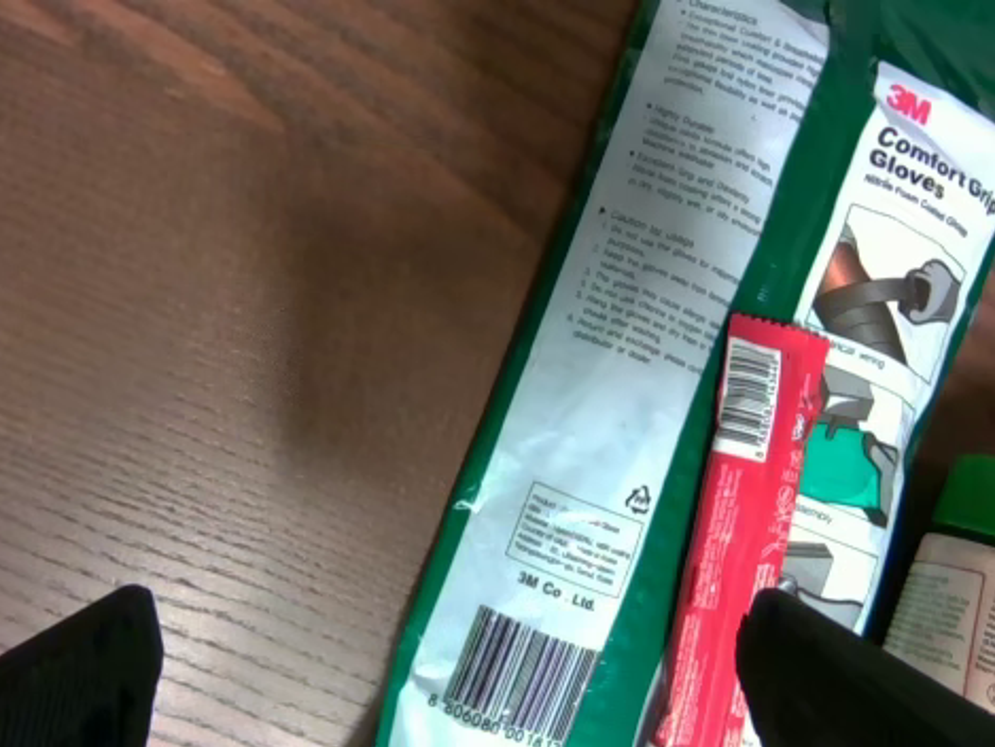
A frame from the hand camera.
[request] Sorting the white barcode label at pixel [752, 361] and the black printed barcode at pixel [520, 675] by pixel row counted from the top, largest first, which ends up first in the list: the white barcode label at pixel [752, 361] or the black printed barcode at pixel [520, 675]?
[reply] The black printed barcode.
[request] If you widened the canvas to add room next to the black printed barcode at pixel [520, 675] on the side away from the white barcode label at pixel [752, 361], which edge would you extend, left or right?
[reply] Left.
[request] To make the white barcode label at pixel [752, 361] bump the black printed barcode at pixel [520, 675] by a sideways shove, should the shove go rightward or leftward, as the camera sees it?
[reply] Leftward.
